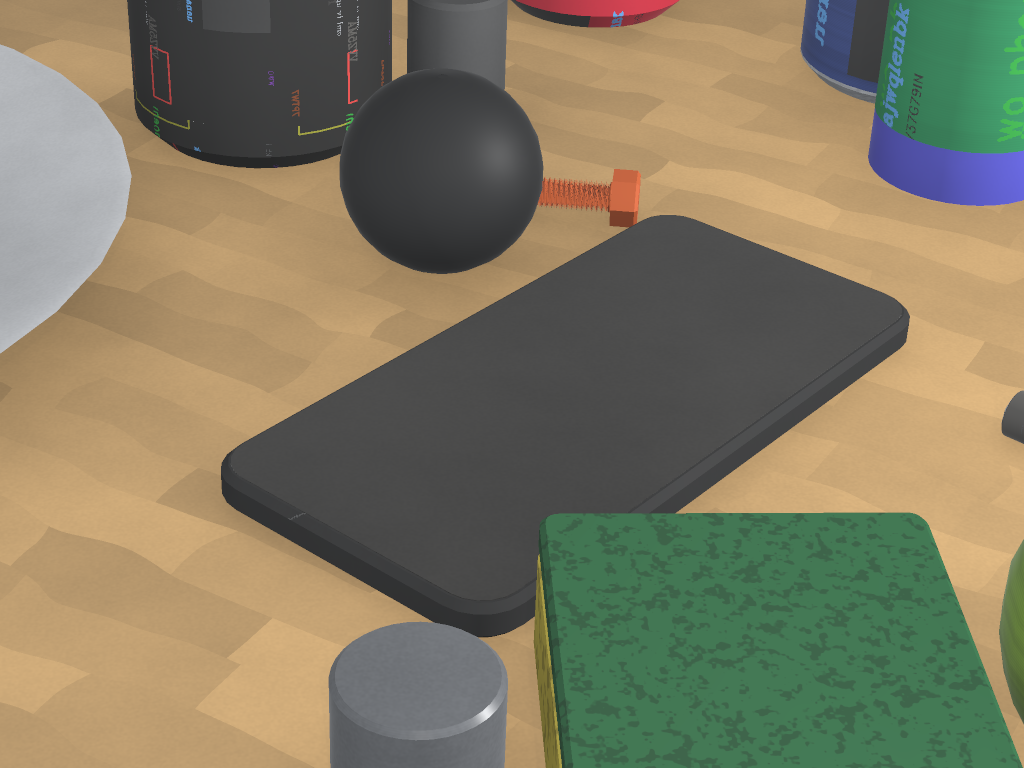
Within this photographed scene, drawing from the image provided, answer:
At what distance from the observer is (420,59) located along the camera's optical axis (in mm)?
542

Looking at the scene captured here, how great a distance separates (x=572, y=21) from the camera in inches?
24.14

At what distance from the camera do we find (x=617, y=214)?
49.8cm

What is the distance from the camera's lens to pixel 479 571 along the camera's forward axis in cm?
36.7

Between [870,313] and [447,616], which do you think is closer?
[447,616]

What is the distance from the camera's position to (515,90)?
573mm

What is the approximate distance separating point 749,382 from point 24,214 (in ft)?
0.577

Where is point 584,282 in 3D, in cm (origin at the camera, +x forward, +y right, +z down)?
(46.1, 1.7, -2.3)

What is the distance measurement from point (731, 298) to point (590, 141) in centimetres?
10.4

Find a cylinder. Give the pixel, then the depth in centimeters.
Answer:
[418,700], 31.5 centimeters

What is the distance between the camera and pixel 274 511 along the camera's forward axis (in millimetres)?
384

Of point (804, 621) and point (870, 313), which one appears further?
point (870, 313)

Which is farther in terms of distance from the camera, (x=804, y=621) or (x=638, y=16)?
(x=638, y=16)

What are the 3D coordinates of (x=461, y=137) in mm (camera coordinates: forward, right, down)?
(449, -11, -55)

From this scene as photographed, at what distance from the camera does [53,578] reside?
14.74 inches

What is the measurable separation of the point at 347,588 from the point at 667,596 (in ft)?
0.238

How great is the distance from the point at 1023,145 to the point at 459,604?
0.232 metres

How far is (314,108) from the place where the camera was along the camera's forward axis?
51.4 centimetres
